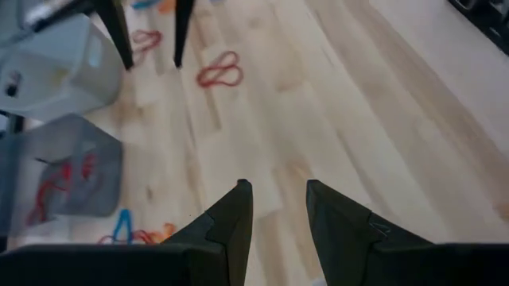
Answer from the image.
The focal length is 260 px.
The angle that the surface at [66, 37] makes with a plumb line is 6 deg.
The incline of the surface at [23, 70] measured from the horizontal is 70 deg.
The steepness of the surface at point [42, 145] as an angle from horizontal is 89 deg.
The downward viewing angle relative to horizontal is 61 deg.
